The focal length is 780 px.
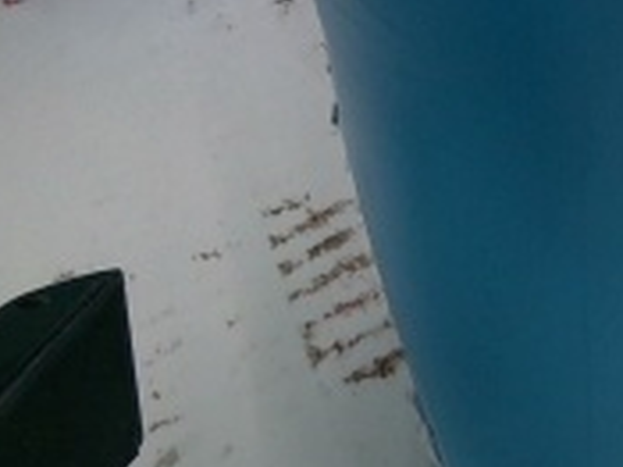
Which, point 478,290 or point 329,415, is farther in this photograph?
point 329,415

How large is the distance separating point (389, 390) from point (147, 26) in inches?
8.10

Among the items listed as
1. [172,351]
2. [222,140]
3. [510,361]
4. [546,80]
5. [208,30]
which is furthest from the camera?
[208,30]

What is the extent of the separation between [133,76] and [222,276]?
115 millimetres

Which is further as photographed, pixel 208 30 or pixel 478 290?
pixel 208 30

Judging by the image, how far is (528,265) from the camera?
7.8 cm

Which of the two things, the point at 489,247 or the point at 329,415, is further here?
the point at 329,415

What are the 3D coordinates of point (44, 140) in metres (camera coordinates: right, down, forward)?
(-0.092, -0.032, 0.291)

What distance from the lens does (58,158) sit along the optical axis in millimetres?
282

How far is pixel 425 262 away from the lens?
85 mm

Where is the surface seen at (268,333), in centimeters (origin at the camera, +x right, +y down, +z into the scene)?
(-1.0, 2.6, 20.6)

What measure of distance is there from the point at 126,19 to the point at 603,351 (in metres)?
0.291

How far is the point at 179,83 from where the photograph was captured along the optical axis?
294 mm

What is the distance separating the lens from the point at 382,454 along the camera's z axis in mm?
174

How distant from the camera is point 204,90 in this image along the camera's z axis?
0.288 metres

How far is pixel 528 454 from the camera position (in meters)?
0.098

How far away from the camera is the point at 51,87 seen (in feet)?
1.030

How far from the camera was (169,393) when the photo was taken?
20.2cm

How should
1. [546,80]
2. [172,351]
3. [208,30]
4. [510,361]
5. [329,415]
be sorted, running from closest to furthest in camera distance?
[546,80], [510,361], [329,415], [172,351], [208,30]

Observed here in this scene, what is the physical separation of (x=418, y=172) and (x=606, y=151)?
0.019 metres

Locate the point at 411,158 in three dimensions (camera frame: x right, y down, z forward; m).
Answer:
(0.010, -0.007, 0.077)

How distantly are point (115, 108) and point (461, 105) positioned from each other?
241mm

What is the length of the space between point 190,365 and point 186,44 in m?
0.151
